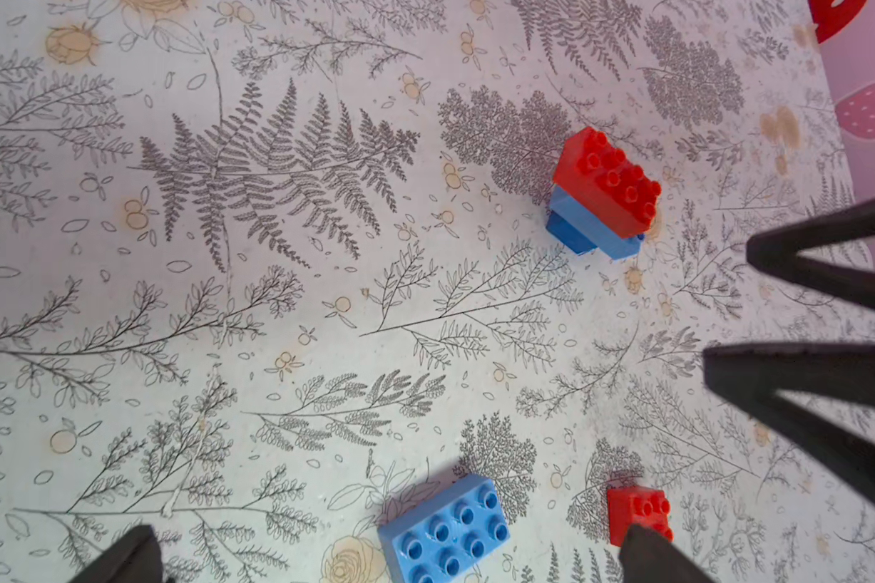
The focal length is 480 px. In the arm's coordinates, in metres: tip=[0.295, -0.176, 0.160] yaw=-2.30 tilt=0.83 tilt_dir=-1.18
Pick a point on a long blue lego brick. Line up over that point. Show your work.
Long blue lego brick: at (433, 543)
Spot straight below the gripper: (264, 467)
Offset right in the image ≈ 0.080 m
Offset up in the image ≈ -0.036 m
Image right, in the arm's axes = (cos(yaw), sin(yaw)) = (cos(-2.30), sin(-2.30)) = (-0.666, -0.746)
Image up, in the arm's axes = (-sin(yaw), cos(yaw)) = (0.746, -0.666)
Move = offset right * image right + offset up * image up = 0.080 * (-0.666, -0.746) + (-0.036) * (0.746, -0.666) = (-0.080, -0.036) m
Target = tip + move = (0.295, -0.176) + (-0.080, -0.036) = (0.215, -0.212) m
Distance to move = sqrt((-0.080)^2 + (-0.036)^2) = 0.088 m
Lined up before moving (within 0.02 m)? 0.088 >= 0.02, so no
